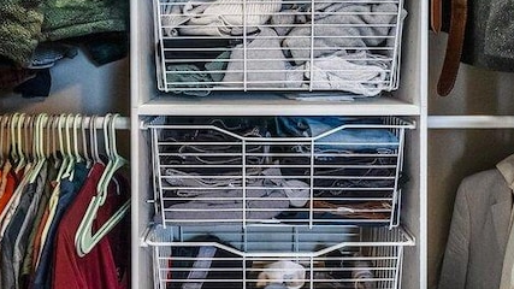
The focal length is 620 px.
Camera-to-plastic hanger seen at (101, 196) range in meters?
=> approximately 1.30 m
